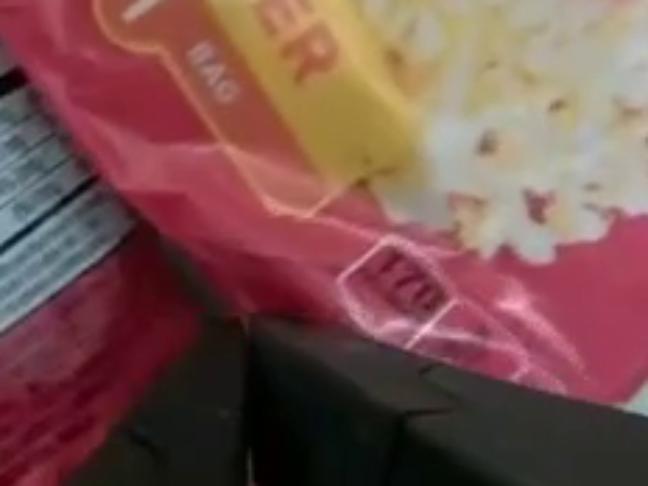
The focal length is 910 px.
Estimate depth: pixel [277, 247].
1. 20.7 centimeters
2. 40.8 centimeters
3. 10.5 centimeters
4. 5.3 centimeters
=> 3.
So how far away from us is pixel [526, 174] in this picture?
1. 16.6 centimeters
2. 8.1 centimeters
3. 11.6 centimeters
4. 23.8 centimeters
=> 3.
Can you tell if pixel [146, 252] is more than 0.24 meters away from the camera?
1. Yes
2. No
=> 2.
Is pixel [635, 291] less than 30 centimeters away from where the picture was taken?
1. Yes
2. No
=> 1.
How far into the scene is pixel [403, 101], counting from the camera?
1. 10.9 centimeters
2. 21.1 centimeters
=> 1.
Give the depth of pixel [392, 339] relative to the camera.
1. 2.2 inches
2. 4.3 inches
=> 2.
